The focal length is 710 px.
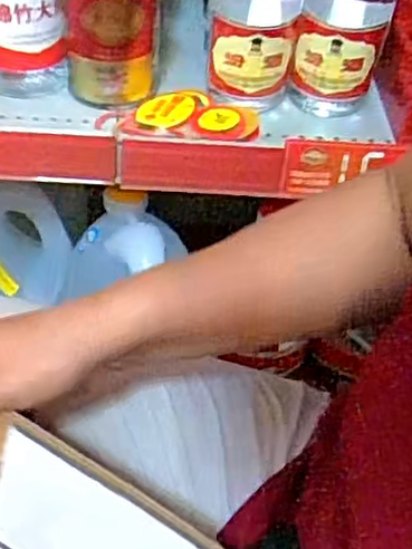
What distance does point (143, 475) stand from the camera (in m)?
0.47

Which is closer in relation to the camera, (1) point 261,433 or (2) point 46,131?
(1) point 261,433

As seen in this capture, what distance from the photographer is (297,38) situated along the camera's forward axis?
1.956 ft

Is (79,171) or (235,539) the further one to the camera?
(79,171)

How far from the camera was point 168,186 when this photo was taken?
58.2cm

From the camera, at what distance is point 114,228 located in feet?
2.19

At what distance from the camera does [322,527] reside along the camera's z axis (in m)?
0.40

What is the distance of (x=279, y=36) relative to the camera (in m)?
0.59

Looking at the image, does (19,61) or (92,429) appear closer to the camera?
(92,429)

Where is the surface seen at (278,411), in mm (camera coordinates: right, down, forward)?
(49, 95, 497)

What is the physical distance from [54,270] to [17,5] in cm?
27.7

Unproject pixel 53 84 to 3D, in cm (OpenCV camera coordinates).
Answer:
(-14.1, -17.5, 63.7)

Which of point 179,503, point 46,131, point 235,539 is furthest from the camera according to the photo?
point 46,131

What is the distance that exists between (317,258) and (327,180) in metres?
0.19

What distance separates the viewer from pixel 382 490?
0.40 m

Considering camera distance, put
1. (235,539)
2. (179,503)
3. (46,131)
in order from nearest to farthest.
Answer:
(235,539) < (179,503) < (46,131)

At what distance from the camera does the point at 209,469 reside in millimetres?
475

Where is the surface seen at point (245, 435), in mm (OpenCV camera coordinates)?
(26, 111, 488)

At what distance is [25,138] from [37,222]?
6.60 inches

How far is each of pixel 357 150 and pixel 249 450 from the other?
0.26 meters

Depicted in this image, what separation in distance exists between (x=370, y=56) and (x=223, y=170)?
155 mm

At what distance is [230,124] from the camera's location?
0.59 meters

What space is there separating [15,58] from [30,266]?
0.22m
